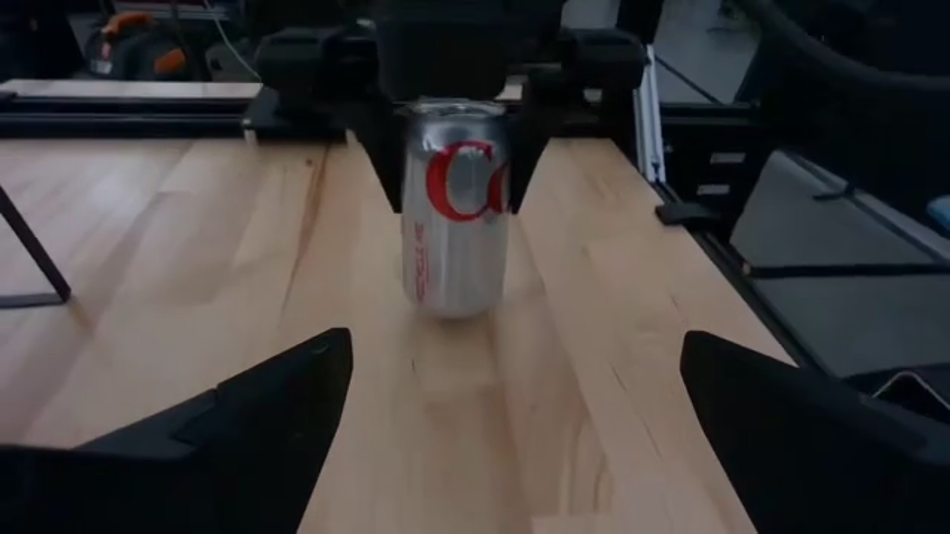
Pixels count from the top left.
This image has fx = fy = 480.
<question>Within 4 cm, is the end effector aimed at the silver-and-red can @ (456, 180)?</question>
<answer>Yes</answer>
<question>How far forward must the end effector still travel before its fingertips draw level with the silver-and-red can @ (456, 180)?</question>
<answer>~15.3 cm</answer>
